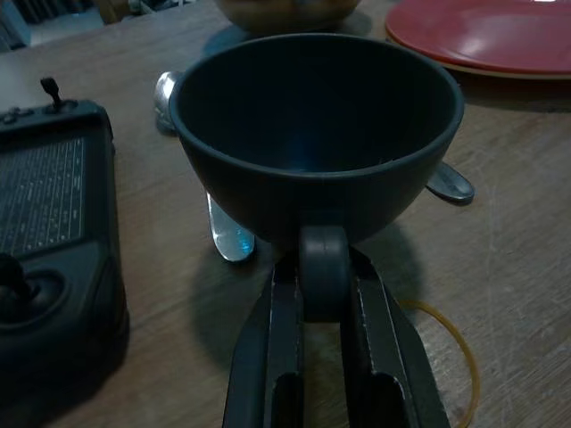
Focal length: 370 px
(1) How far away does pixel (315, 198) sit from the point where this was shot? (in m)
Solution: About 0.088 meters from the camera.
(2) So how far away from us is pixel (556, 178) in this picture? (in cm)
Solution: It's roughly 18.1 centimeters from the lens.
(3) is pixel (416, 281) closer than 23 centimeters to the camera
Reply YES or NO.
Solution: YES
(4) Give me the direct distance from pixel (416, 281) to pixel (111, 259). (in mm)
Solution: I get 122 millimeters.
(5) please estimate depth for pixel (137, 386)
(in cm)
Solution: Around 13.3 centimeters.
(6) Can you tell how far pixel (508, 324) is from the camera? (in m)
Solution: It's roughly 0.131 meters from the lens.
